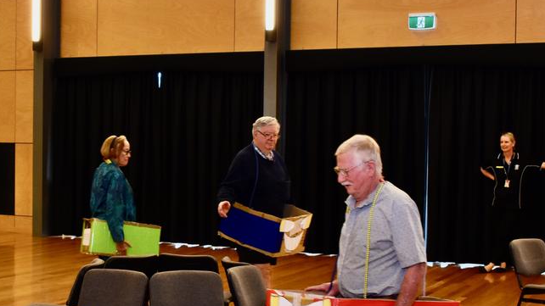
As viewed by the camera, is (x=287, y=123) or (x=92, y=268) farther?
(x=287, y=123)

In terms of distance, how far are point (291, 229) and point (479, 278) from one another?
5.26 meters

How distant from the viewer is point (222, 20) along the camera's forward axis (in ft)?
40.7

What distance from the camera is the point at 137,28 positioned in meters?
12.9

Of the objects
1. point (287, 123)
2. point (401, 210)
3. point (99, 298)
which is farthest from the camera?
point (287, 123)

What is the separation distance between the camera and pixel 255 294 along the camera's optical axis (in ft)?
17.3

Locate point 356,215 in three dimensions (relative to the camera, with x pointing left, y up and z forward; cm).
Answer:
(-33, -25, 366)

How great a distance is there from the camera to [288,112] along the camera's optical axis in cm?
1214

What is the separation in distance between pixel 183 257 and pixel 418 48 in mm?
6067

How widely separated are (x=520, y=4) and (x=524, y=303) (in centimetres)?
394

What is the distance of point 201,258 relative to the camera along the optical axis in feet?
20.0

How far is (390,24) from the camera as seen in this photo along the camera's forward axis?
11617 millimetres

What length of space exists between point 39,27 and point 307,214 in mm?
8309

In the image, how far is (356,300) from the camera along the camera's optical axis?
3.47 m

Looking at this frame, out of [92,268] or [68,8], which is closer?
[92,268]

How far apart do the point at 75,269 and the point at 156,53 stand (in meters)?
3.85

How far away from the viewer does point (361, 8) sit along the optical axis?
1177cm

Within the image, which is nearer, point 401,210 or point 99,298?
point 401,210

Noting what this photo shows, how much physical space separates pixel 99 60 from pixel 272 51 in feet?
9.04

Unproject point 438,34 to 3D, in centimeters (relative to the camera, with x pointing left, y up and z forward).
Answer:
(-200, 144, 1144)

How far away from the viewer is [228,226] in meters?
5.79

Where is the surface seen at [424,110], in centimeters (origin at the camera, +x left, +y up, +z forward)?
(-185, 51, 1147)

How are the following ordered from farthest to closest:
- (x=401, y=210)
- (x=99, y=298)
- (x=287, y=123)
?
(x=287, y=123) > (x=99, y=298) > (x=401, y=210)
